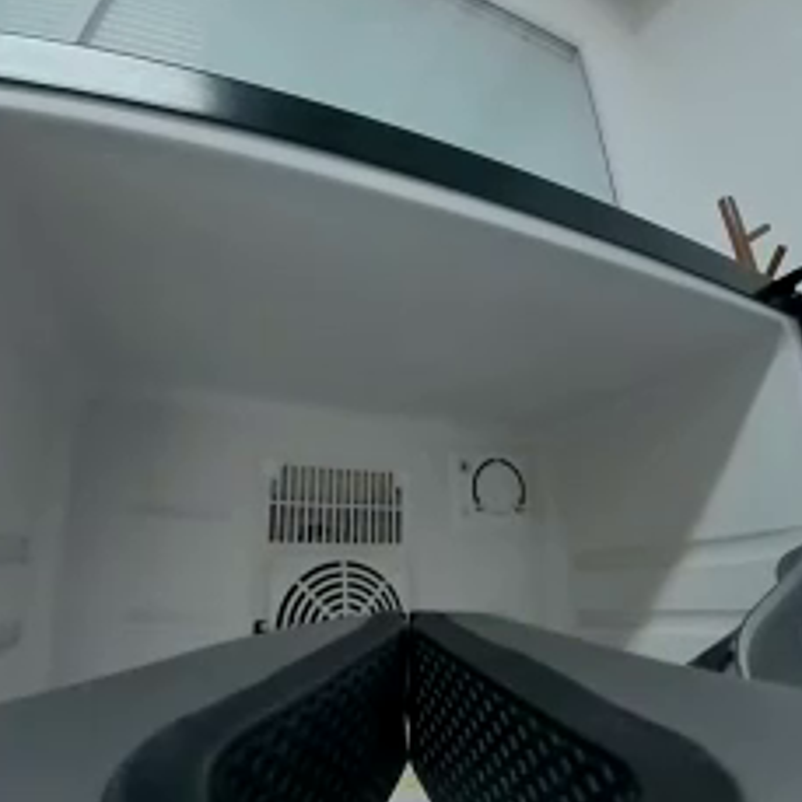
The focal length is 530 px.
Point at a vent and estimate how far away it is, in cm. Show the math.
Position in the image: (316, 502)
Edge pixels: (271, 504), (401, 504)
Span in pixels = 401 − 271 = 130 px
Actual span ≈ 8.2 cm
Distance from the camera = focal length × actual span / span in pixels = 530 × 8.2 / 130 = 33.4 cm
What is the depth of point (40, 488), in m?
0.225
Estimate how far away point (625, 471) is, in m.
0.321
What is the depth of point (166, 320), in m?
0.218
